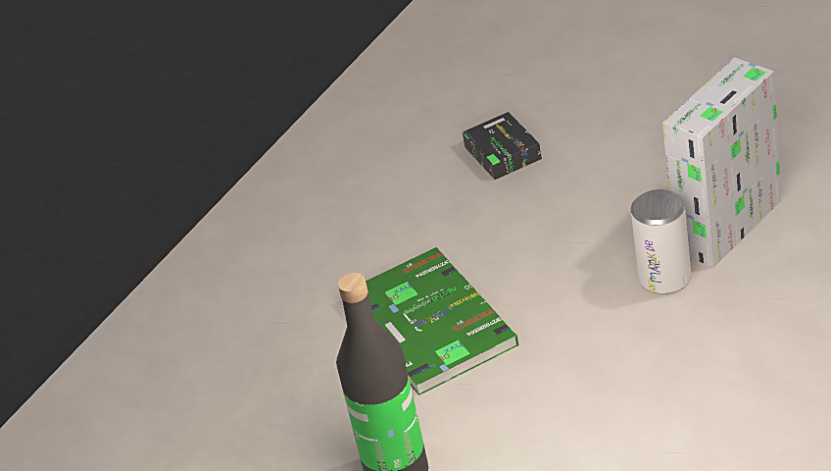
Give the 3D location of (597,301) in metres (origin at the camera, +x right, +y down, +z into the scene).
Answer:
(0.228, 0.083, 2.568)

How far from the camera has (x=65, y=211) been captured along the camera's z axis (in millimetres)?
4247

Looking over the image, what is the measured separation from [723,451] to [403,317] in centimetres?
45.8

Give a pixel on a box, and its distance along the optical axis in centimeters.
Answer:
[725, 158], 250.6 centimeters

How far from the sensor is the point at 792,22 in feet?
9.67

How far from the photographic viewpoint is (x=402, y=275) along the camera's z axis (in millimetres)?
2636

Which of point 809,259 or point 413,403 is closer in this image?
point 413,403

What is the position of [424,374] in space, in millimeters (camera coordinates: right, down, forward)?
(11, 169, 2492)

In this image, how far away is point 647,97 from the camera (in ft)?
9.40

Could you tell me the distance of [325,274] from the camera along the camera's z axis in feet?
8.82

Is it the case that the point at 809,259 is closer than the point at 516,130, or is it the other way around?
the point at 809,259

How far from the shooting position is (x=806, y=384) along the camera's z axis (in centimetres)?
240.5

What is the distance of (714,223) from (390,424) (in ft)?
1.71

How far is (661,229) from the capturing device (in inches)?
97.81

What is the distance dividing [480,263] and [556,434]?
1.078ft

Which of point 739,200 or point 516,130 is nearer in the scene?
point 739,200

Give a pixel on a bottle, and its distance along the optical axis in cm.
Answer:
[376,388], 226.2 cm

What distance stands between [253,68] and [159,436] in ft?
6.94

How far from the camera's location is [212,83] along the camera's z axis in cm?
451.1
